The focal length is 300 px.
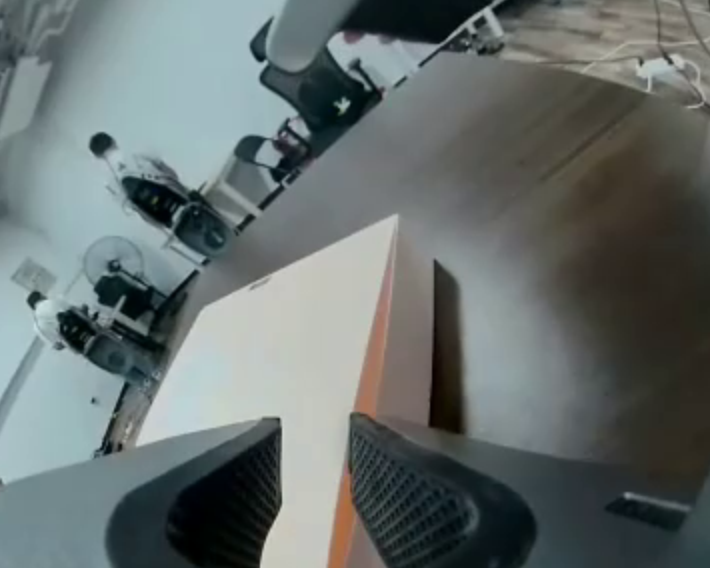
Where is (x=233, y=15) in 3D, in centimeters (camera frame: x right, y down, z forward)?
(-98.9, -237.8, 194.8)

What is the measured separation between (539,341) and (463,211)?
5.74 inches

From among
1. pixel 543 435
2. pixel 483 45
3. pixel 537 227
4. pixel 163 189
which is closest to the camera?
pixel 543 435

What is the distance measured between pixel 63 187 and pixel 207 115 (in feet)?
7.132

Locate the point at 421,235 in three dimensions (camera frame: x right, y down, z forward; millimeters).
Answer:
(68, -49, 307)

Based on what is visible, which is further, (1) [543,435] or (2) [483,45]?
(2) [483,45]

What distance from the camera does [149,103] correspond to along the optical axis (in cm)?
227.9

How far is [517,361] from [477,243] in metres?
0.108

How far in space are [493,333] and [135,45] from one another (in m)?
3.506

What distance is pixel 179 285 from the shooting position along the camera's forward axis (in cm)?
390.9

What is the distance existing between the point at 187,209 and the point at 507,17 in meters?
3.336

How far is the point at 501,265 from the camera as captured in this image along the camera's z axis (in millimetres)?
230

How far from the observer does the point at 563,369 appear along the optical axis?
16.5 centimetres

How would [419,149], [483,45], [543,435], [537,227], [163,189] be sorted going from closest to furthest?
1. [543,435]
2. [537,227]
3. [419,149]
4. [163,189]
5. [483,45]

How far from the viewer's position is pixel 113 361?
7.399 feet

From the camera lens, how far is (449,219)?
0.953 ft

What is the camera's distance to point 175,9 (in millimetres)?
1772

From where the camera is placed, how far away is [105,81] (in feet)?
6.563

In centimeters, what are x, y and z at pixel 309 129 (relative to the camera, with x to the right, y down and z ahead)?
(-30.4, -110.5, 197.6)

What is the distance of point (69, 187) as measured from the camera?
259.2cm

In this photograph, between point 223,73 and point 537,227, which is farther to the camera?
point 223,73

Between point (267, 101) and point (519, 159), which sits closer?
point (519, 159)

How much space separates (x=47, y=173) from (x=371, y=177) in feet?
14.311
